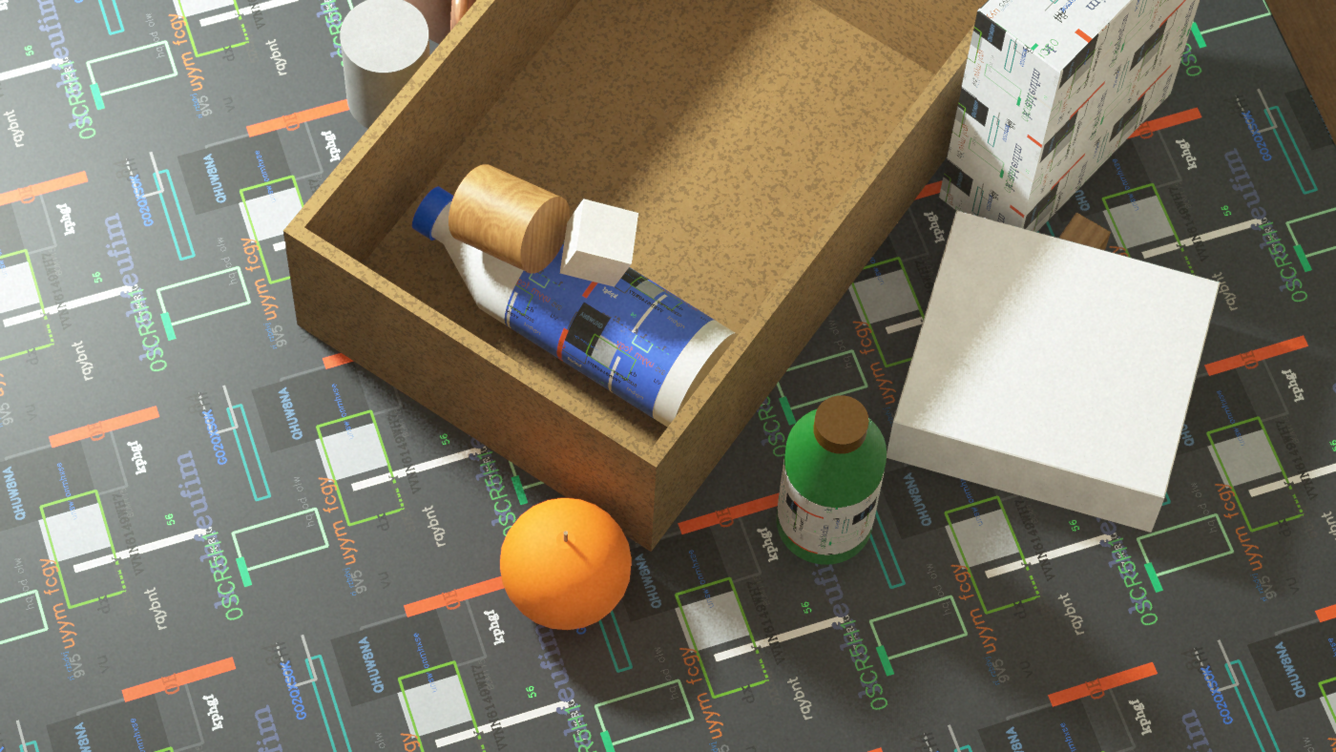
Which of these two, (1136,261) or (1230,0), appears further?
(1230,0)

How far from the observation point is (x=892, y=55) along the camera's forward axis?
85.71 inches

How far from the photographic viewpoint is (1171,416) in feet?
6.620

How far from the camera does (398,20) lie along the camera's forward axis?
2096mm

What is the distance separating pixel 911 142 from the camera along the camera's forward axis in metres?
2.037

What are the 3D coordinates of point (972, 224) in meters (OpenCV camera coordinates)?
(0.183, -0.091, 2.070)

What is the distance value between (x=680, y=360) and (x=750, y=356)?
1.98 inches

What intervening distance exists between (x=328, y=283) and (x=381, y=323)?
0.126 feet

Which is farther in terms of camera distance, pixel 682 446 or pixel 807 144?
pixel 807 144

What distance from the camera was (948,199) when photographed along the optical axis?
2.130m

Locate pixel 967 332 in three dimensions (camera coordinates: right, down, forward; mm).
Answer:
(177, -26, 2038)

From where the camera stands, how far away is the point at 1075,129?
203.7 centimetres

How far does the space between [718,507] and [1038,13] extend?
349 mm

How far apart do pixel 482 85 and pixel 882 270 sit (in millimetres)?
270

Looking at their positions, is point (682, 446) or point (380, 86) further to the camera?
point (380, 86)

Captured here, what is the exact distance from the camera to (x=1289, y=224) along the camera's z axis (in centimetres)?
213.5

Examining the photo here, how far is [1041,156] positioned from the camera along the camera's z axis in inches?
79.29
